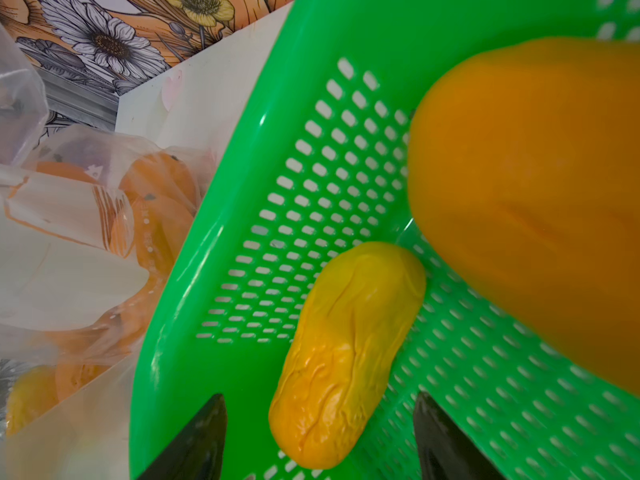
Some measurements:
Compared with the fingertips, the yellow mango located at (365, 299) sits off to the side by two centimetres right.
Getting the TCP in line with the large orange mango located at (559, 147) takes six centimetres right and eight centimetres up.
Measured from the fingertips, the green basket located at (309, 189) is eight centimetres away.
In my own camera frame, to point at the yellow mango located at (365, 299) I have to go up.
